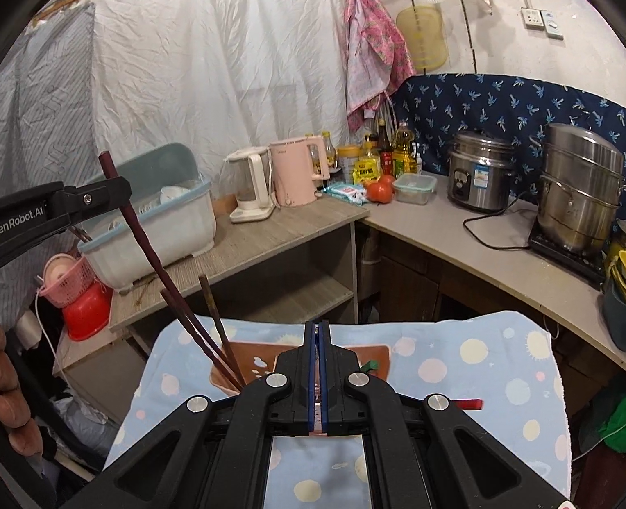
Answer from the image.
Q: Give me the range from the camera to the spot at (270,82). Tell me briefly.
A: Somewhere near 822 mm.
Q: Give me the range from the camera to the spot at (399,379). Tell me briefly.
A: Somewhere near 337 mm.
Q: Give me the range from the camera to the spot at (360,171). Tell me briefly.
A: Somewhere near 955 mm.
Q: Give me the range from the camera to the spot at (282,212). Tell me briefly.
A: Somewhere near 837 mm.
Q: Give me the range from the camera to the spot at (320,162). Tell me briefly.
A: Somewhere near 815 mm.
